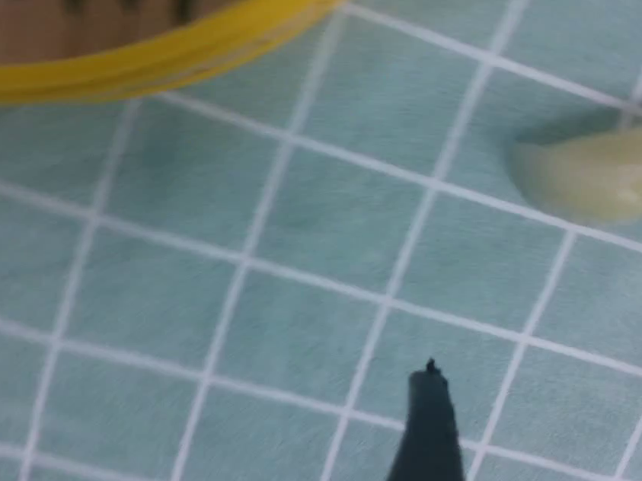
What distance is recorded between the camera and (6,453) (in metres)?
0.224

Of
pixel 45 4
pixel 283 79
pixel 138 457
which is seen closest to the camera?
pixel 45 4

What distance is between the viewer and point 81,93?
14.7 centimetres

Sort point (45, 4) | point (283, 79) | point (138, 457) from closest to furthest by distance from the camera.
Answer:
point (45, 4) < point (283, 79) < point (138, 457)

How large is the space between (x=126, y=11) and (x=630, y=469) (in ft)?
0.700

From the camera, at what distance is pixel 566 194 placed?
207mm

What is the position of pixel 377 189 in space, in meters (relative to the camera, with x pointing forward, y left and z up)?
(0.213, -0.017, 0.016)

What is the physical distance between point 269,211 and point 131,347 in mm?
62

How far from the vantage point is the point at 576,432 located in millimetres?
230

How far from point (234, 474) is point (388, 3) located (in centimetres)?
15.7

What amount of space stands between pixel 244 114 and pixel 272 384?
8.6 centimetres

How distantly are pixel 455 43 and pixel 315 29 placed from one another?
1.64 inches

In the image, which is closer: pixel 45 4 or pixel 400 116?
pixel 45 4

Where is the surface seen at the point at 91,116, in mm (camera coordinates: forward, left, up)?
(206, 68, 36)

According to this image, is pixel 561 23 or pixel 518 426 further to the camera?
pixel 518 426

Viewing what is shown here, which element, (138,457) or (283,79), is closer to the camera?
(283,79)

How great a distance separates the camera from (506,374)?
22.5 centimetres

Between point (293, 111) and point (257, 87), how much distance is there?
0.013 metres

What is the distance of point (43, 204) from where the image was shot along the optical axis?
0.210 metres

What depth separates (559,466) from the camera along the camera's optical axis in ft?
0.760

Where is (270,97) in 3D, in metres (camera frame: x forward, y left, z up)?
(0.207, 0.015, 0.042)

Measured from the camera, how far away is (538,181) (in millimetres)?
210

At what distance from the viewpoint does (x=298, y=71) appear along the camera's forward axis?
0.674 ft
